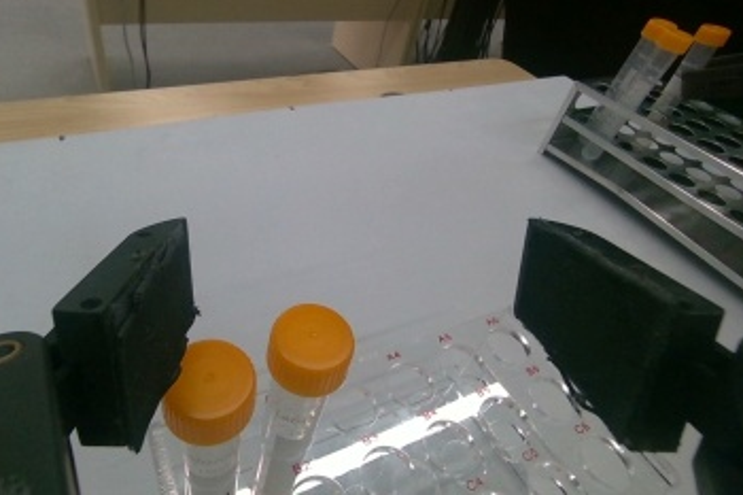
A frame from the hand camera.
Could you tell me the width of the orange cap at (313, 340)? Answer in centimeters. approximately 2.0 cm
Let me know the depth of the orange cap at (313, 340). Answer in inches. approximately 4.4 in
